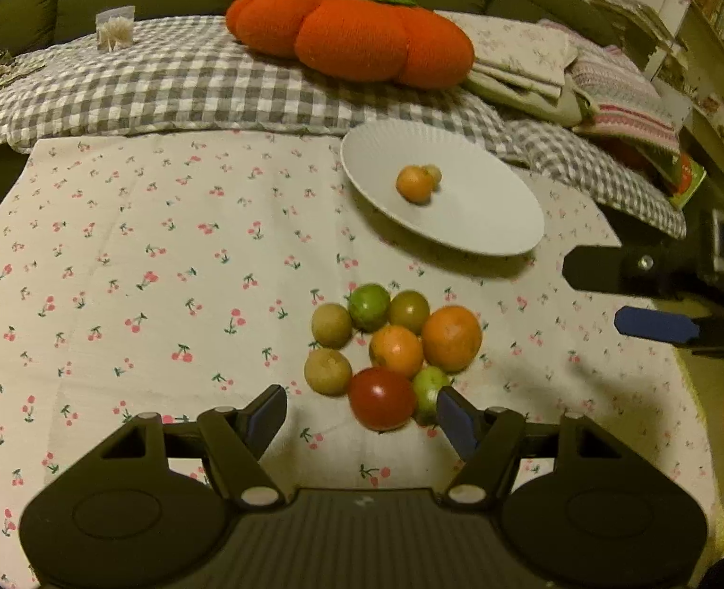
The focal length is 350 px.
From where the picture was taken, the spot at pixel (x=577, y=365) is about 0.26 meters away.
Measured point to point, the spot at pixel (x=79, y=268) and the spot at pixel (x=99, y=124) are 0.22 meters apart.
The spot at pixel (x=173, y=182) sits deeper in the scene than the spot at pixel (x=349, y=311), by 0.06 meters.
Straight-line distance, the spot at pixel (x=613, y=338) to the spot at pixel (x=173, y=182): 0.46 meters.
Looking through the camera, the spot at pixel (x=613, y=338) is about 0.30 meters away.
